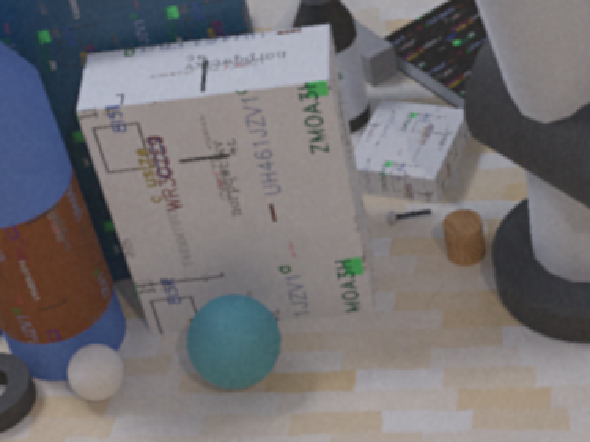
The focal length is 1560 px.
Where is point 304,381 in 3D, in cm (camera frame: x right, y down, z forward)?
(0.7, 11.4, 110.3)

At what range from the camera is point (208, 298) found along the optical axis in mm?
1134

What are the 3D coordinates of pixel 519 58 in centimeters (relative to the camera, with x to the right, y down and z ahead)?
(13.6, -9.8, 94.1)

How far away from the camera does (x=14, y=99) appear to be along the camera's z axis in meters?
0.996

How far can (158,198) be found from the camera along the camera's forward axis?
3.507ft

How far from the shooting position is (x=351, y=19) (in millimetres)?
1241

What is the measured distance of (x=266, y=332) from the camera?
3.526 ft

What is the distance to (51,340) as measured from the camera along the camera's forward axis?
1.115 metres

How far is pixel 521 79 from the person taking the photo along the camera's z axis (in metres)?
0.960

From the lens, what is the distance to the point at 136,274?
3.671 feet

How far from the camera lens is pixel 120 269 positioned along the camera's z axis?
120.3cm
